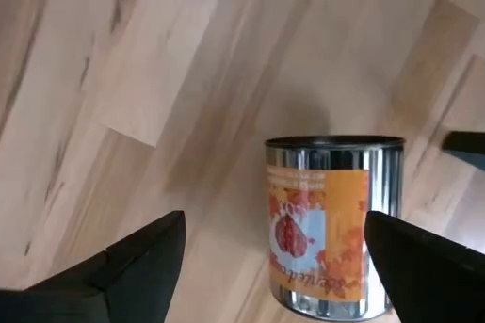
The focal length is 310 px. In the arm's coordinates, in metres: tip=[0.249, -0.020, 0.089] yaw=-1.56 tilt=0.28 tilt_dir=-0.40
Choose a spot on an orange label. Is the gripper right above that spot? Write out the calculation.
Orange label: pixel (331, 221)
Where the gripper would land: (250, 180)
Gap right in the image ≈ 0.032 m
Gap up in the image ≈ -0.010 m
Image right, in the arm's axes = (cos(yaw), sin(yaw)) = (cos(-1.56), sin(-1.56)) = (0.011, -1.000)
Image up, in the arm's axes = (-sin(yaw), cos(yaw)) = (1.000, 0.011)
Move = gap right × image right + gap up × image up = 0.032 × (0.011, -1.000) + (-0.010) × (1.000, 0.011) = (-0.010, -0.032) m
Goal = tip + move = (0.249, -0.020) + (-0.010, -0.032) = (0.239, -0.052) m
Length of the move = √((-0.010)² + (-0.032)²) = 0.034 m
Lined up (within 0.02 m)? 0.034 ≥ 0.02, so no
